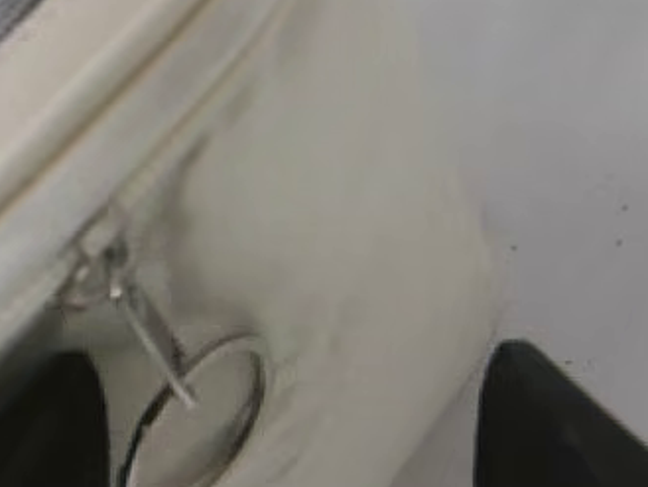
What distance is the surface at <268, 22> from the camera at in centimetres? approximately 11.0 cm
Next: the surface at <103, 48> or the surface at <607, 4>, which is closer to the camera? the surface at <103, 48>
So which is further, the surface at <195, 253> or the surface at <485, 105>? the surface at <485, 105>
How far is the surface at <536, 22> from where the picture was taken in centimetres? approximately 27.8 cm
camera to the surface at <548, 172> distance pls
[centimetres] approximately 25.3 cm
